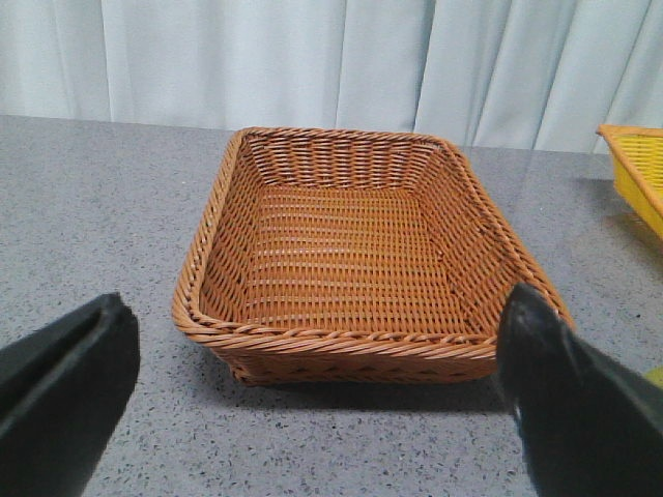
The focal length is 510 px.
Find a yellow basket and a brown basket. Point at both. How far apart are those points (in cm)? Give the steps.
Yellow basket: pixel (636, 147), depth: about 60.1 cm
Brown basket: pixel (353, 256), depth: about 45.1 cm
Gap in the image plane: about 35.8 cm
Depth gap = 60.1 - 45.1 = 15.0 cm
Straight-line distance = sqrt(gap in the image plane^2 + depth gap^2) = sqrt(35.8^2 + 15.0^2) = 38.8 cm
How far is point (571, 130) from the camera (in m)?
0.758
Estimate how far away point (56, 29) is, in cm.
65.0
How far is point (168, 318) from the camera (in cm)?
37.6
